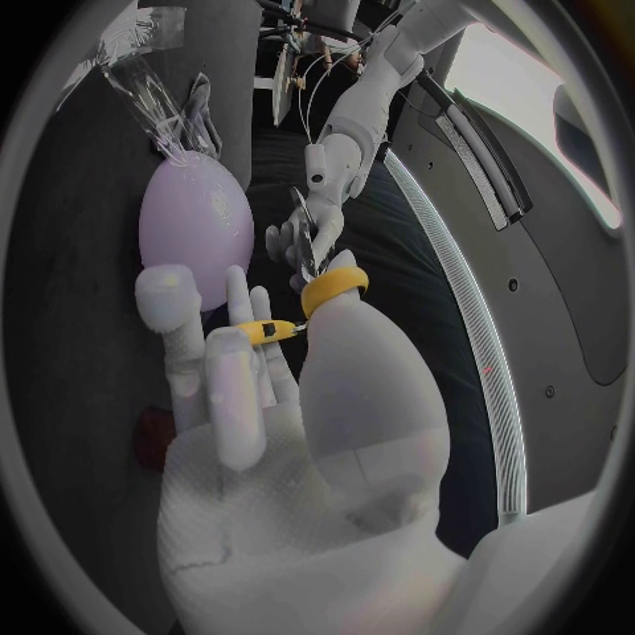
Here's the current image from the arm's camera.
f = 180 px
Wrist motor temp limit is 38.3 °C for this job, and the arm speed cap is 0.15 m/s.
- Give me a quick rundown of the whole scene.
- A pale robotic hand reaches up from the bottom, with a small yellow tool by its fingers, and a second robot arm and hand comes in from the top. A light purple balloon-like object with clear, shiny wrap above it sits on the left. The surroundings are mostly dark, with a bright ribbed strip and dark panels on the right.
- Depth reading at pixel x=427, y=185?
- 151cm
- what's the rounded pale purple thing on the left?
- Looks like a balloon
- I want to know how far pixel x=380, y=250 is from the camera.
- 124cm
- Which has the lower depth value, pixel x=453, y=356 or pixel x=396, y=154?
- pixel x=453, y=356
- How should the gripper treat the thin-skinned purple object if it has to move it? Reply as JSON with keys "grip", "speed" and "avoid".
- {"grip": "light, with soft finger pads", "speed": "slow", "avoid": "sharp or pointed tools and hard squeezing"}
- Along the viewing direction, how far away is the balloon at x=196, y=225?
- 15cm
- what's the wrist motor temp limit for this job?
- 38.3 °C
